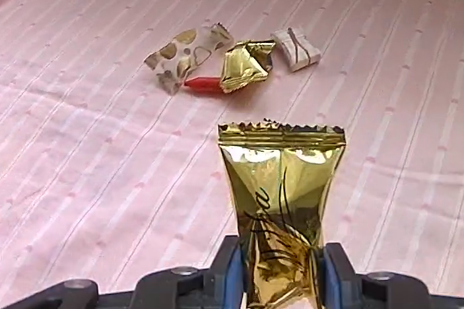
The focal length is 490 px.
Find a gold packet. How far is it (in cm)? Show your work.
Pixel: (281, 168)
Edge pixels: (281, 124), (291, 303)
Apparent span = √((291 − 281)² + (303 − 124)²) = 179 px
Actual span ≈ 5.0 cm
Depth = focal length × actual span ÷ apparent span = 490 × 5.0 ÷ 179 = 13.7 cm
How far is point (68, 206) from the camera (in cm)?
30.5
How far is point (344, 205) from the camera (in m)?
0.30
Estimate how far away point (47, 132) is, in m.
0.35
